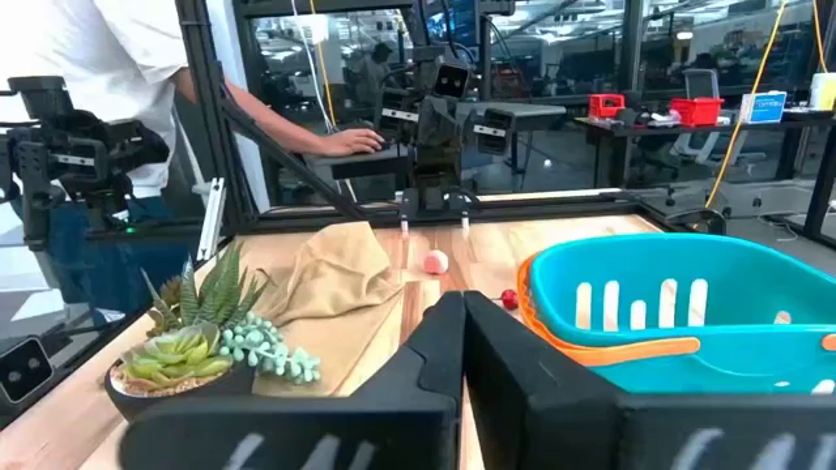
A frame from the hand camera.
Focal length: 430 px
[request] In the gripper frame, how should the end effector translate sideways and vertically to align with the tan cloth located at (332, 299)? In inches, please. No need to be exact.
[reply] 5 in left / 7 in down.
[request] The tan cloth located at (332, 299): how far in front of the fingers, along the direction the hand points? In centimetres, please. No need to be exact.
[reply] 33 cm.
